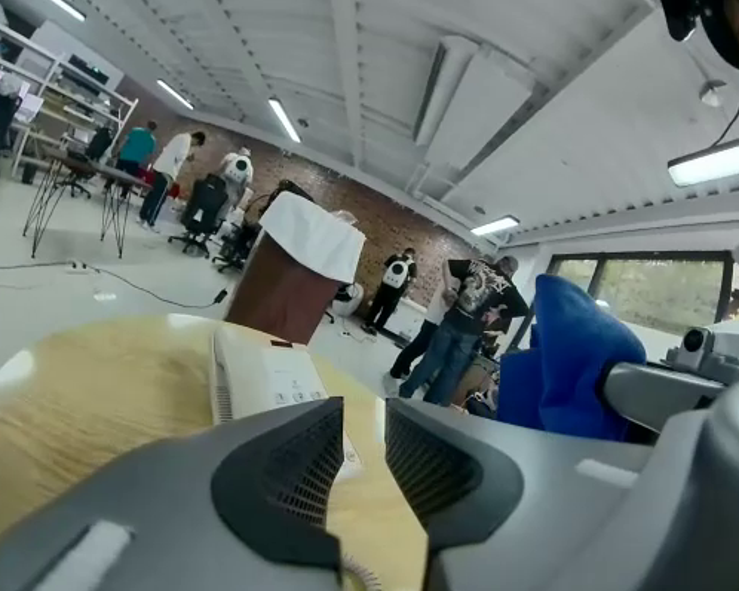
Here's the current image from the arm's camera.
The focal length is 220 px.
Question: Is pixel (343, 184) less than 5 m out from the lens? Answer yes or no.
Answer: yes

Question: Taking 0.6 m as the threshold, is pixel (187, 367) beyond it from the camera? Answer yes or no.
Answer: no

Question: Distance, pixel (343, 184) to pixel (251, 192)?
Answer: 1.94 m

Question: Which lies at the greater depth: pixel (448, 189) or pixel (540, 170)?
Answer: pixel (448, 189)

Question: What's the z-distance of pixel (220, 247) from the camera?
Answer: 3.38 m

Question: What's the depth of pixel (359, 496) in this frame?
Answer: 0.22 m

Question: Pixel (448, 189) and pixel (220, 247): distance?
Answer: 4.02 m

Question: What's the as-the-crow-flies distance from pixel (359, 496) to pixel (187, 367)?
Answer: 0.29 m

